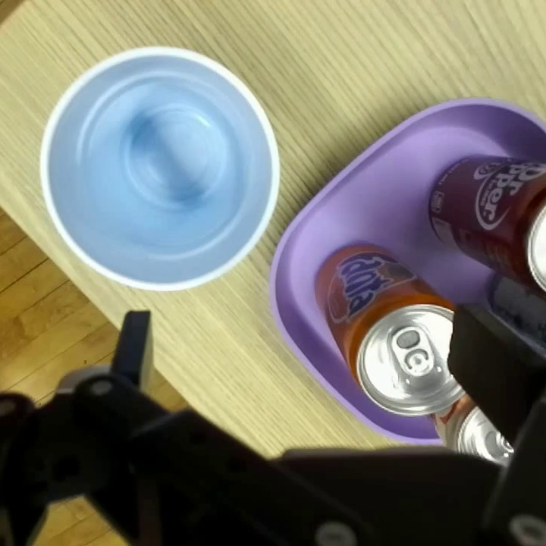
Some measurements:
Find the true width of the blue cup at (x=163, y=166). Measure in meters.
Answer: 0.092 meters
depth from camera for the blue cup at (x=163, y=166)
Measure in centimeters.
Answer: 32.8 centimeters
